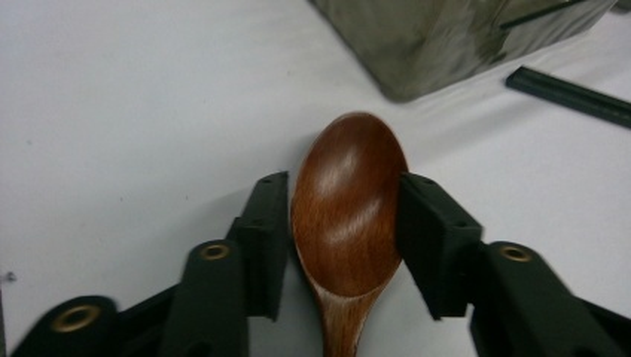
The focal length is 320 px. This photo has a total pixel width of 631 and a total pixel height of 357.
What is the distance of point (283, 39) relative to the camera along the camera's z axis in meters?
0.165

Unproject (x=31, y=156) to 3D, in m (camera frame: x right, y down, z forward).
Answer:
(-0.110, -0.008, 0.124)

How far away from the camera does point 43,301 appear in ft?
0.339

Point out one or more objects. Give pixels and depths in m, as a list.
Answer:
- brown wooden spoon [347, 216]: 0.096 m

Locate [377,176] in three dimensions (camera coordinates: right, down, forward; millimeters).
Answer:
(19, -1, 101)

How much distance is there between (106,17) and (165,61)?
44 millimetres

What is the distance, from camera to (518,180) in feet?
0.462

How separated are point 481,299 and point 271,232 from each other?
0.046 m

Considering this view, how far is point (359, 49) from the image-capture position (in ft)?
0.514

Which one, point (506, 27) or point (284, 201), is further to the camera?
point (506, 27)

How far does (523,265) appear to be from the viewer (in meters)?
0.062

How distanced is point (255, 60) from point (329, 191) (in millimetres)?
88

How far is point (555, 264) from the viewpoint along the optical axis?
12.5 cm

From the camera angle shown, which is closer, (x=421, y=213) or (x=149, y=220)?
(x=421, y=213)

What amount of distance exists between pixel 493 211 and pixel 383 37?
3.40 inches

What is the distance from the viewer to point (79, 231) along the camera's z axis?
4.48 inches

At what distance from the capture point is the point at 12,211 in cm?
11.4
